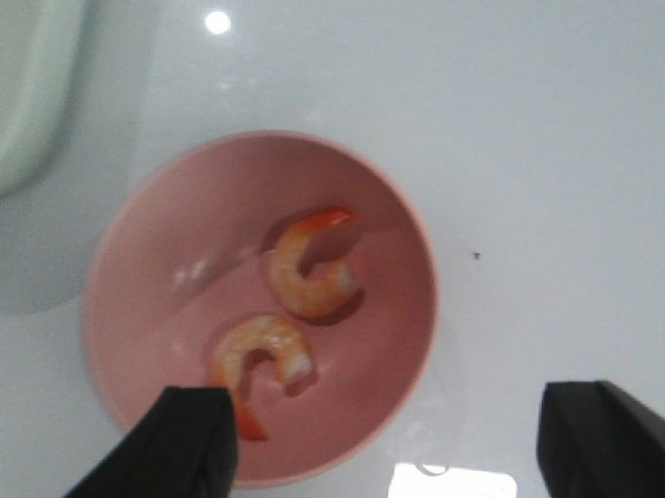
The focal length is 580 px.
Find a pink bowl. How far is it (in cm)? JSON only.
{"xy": [180, 259], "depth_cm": 25.8}
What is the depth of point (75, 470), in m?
0.27
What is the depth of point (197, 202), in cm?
24.8
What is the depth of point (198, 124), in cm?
29.3
